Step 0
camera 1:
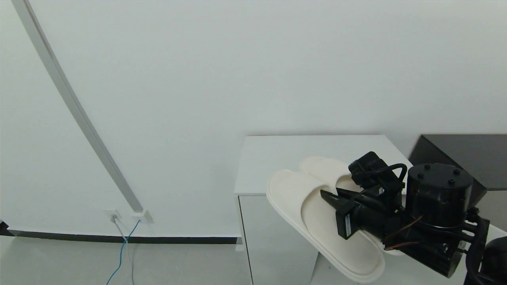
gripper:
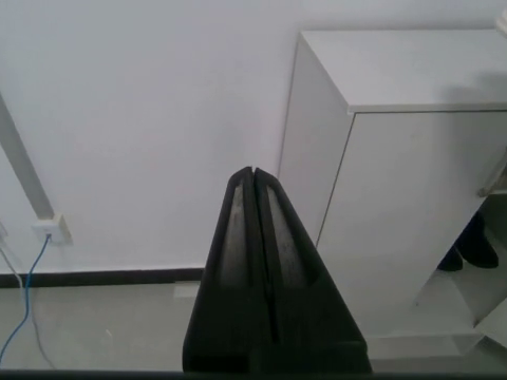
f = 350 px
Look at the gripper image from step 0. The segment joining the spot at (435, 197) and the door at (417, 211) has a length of 0.029 m.
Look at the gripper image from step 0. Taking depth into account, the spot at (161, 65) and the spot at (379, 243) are 0.435 m apart.
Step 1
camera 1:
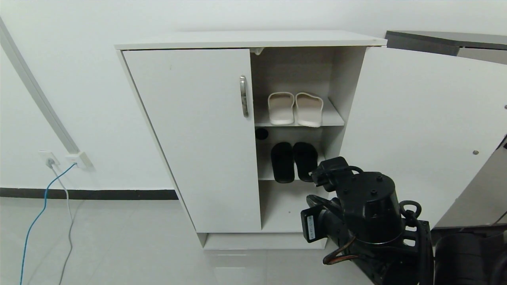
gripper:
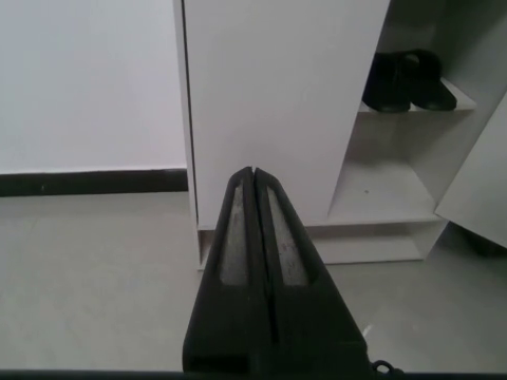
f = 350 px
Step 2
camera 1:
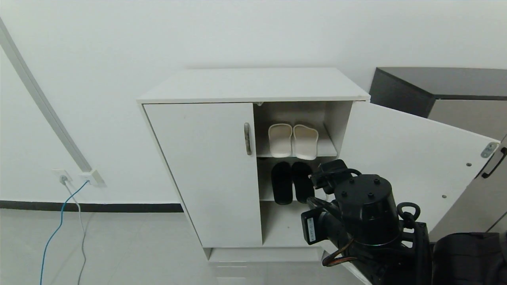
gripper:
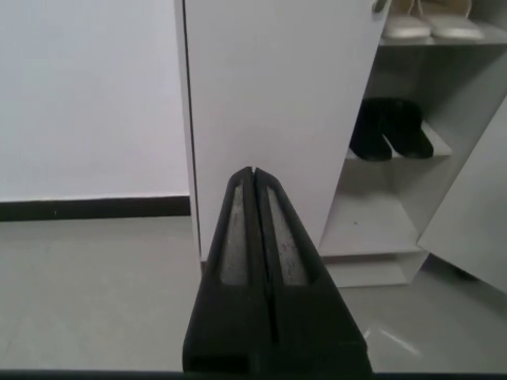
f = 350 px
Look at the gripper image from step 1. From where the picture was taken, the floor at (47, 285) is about 0.612 m away.
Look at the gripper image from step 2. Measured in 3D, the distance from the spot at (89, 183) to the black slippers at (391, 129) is 0.634 m.
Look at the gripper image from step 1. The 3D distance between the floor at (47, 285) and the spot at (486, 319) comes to 0.801 m.
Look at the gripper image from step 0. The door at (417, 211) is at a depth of 0.490 m.
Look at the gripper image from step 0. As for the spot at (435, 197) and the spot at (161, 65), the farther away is the spot at (161, 65).
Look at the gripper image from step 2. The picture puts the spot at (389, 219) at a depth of 0.737 m.
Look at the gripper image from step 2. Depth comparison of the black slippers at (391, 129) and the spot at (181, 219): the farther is the spot at (181, 219).
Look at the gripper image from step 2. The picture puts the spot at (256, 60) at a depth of 0.388 m.
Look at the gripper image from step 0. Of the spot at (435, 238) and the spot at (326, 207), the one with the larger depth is the spot at (435, 238).
